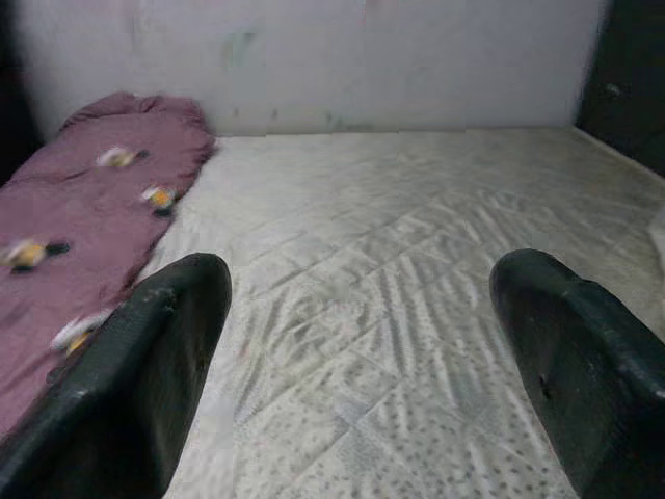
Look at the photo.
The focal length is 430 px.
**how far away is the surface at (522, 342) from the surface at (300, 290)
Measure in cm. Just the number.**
64.7

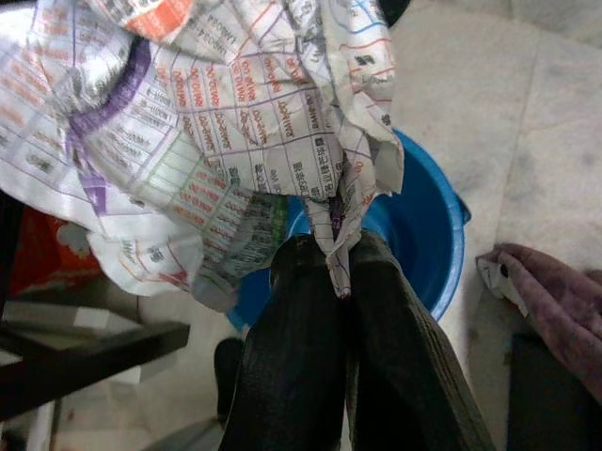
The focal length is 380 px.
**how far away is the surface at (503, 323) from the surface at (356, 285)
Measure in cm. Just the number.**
59.9

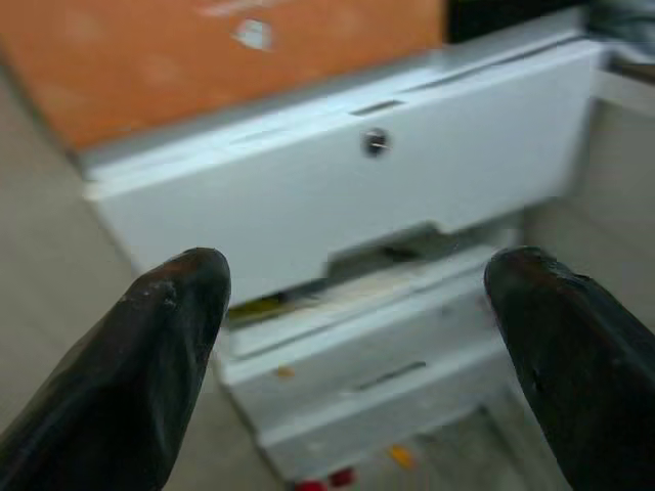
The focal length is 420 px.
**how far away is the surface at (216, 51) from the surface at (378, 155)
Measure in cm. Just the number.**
13.6

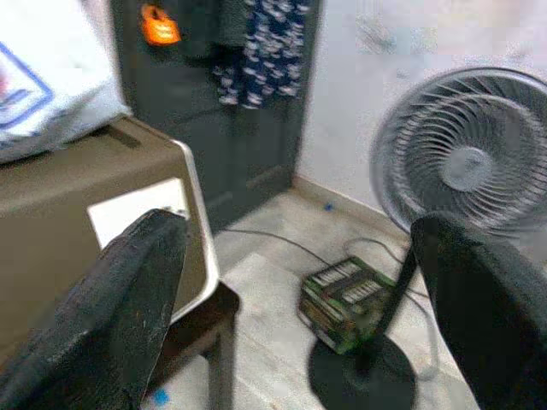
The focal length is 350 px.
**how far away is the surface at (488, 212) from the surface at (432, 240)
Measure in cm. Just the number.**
48.2

